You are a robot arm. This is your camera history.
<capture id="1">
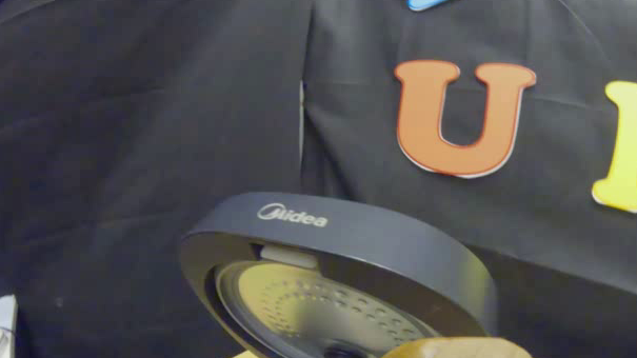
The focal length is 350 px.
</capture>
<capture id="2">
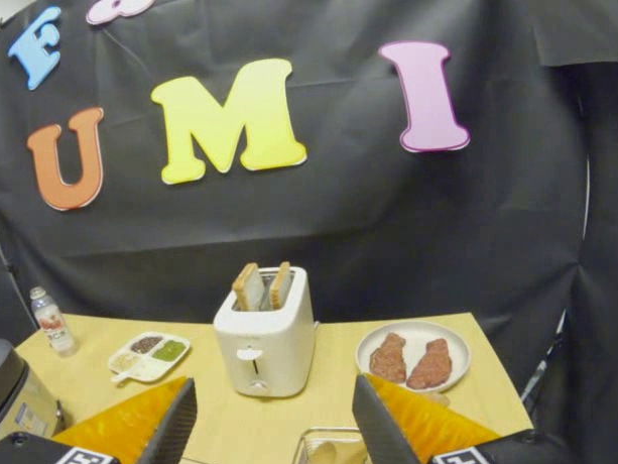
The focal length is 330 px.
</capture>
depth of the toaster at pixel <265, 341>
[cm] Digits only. 42.4
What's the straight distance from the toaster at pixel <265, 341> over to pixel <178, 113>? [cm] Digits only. 63.5
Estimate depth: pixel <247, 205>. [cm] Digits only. 75.3
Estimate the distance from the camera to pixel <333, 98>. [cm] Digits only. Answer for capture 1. 79.4
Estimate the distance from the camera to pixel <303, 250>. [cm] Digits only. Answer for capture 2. 76.9
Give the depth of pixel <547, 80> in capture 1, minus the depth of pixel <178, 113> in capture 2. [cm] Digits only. -15.0
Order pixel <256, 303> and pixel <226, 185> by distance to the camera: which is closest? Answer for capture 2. pixel <256, 303>
